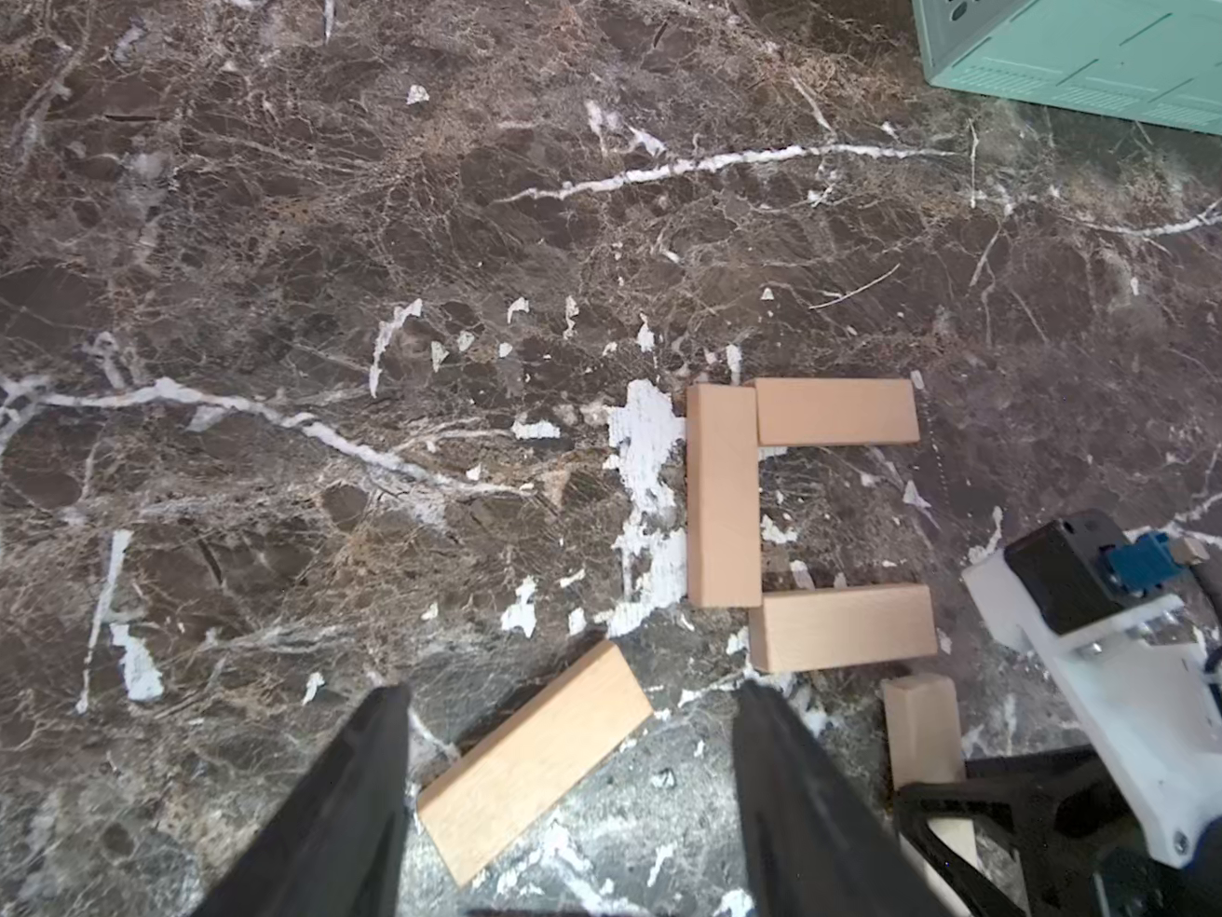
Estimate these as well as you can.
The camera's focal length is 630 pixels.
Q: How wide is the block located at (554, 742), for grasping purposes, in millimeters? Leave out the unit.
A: 34
